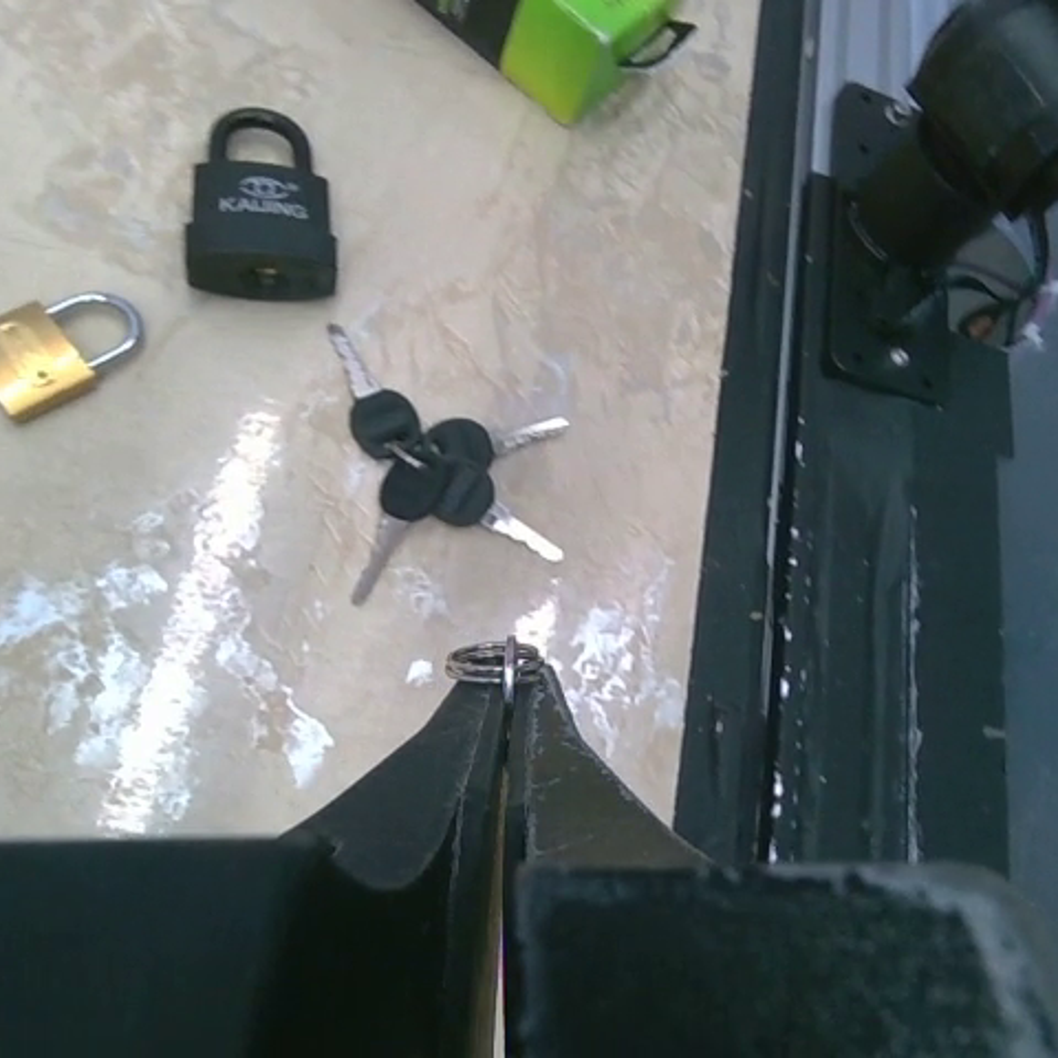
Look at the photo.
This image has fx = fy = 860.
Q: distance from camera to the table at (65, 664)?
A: 283 mm
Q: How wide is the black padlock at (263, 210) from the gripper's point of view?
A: 51 mm
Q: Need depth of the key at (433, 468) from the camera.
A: 332 mm
